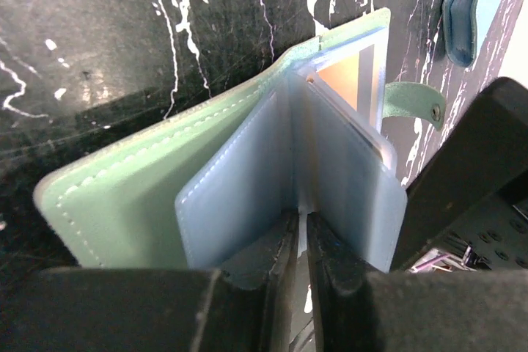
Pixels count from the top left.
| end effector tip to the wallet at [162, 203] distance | 0.072 m |
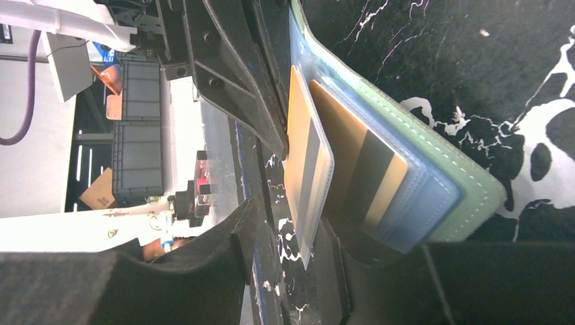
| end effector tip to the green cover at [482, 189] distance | 0.092 m |
